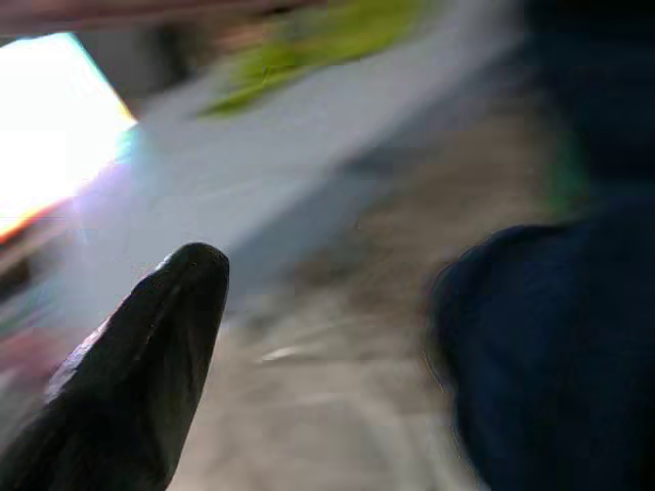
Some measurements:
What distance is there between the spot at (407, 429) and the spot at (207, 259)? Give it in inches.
about 34.8 inches
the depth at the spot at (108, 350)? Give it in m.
about 0.061 meters
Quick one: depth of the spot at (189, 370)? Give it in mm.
about 78 millimeters
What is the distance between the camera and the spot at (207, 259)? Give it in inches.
about 3.5 inches
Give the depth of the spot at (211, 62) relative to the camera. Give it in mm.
about 870 millimeters
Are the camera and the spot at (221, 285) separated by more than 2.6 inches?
yes
